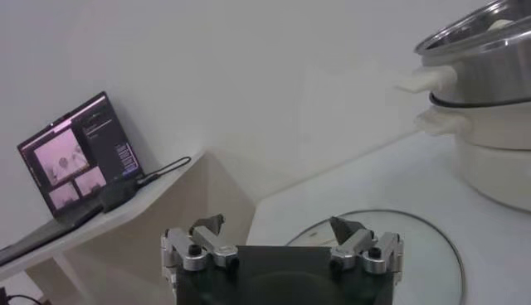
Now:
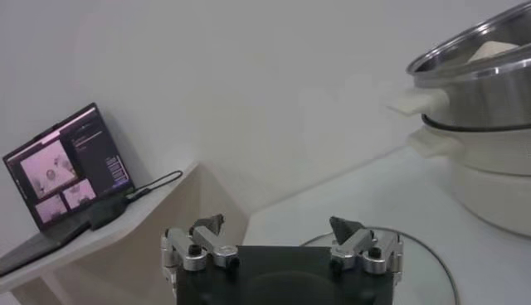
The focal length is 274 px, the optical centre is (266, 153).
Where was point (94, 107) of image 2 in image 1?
[104, 95]
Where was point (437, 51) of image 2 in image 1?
[446, 32]
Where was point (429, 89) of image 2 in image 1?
[437, 66]
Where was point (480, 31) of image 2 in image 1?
[492, 10]
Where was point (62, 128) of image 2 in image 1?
[74, 116]
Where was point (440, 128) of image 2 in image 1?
[448, 105]
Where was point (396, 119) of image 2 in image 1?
[403, 105]
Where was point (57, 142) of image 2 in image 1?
[69, 130]
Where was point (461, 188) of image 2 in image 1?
[469, 168]
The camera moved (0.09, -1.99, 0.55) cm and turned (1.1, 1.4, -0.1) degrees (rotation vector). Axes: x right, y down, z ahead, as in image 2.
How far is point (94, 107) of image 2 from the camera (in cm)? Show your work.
In image 1: (104, 95)
Lens distortion: small
Corrected for the turn = (104, 95) rotated by (-1.1, -1.4, 0.1) degrees = (96, 99)
Disparity in y = 99 - 107 = -8 px, too small to triangulate
Depth ≈ 70.0 cm
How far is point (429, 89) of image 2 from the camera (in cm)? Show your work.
In image 1: (437, 66)
Lens distortion: small
Corrected for the turn = (437, 66) rotated by (-1.1, -1.4, 0.1) degrees = (427, 73)
Disparity in y = 73 - 89 = -16 px
Pixels from centre = 73 - 153 = -80 px
Depth = (focal length * move down - pixels from centre * move ahead) / disparity = (274 * (-1.99) - (-80) * 0.55) / (-16) = (-545.26 - (-44)) / (-16) = -501.26 / (-16) = 31.3 cm
